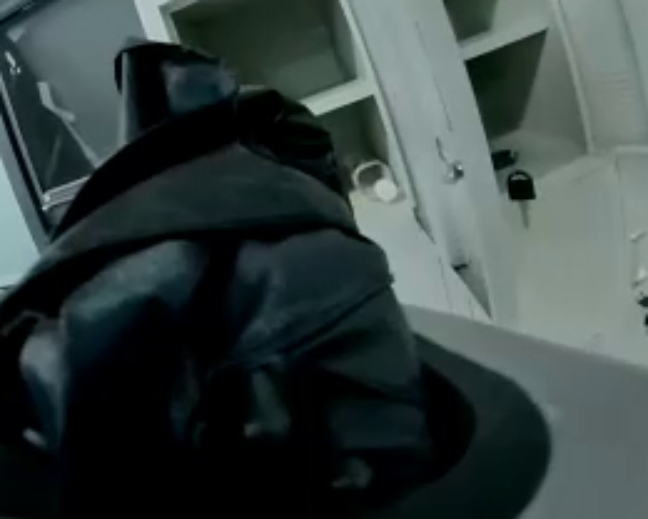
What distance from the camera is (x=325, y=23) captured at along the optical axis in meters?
0.73

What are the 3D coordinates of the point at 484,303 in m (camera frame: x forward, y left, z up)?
(0.345, -0.139, -0.042)

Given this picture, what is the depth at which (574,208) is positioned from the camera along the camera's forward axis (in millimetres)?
544

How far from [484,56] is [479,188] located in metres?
0.57

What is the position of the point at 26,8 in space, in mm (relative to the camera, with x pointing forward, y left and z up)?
(847, 1045, 820)

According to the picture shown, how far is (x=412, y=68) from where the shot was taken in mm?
304

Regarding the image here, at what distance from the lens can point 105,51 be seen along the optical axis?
3.246 feet

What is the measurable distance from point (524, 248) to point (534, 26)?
328 mm

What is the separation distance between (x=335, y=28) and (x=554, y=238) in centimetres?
53.4

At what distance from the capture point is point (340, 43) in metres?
0.67

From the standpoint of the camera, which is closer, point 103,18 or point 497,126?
point 497,126

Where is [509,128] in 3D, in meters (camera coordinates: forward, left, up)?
(0.744, -0.394, 0.242)

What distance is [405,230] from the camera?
21.50 inches

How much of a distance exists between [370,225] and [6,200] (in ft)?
4.68

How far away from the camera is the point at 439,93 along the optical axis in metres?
0.26

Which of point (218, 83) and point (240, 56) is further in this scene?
point (240, 56)

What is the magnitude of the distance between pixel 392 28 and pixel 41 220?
1368mm

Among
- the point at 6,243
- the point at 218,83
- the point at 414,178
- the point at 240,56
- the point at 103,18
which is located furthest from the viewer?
the point at 6,243

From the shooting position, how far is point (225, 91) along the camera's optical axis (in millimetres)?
83

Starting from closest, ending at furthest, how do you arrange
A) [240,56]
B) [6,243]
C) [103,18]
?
[240,56]
[103,18]
[6,243]

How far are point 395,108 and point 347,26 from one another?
0.727ft

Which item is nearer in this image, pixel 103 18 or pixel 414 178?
pixel 414 178

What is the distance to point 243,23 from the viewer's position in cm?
71.6
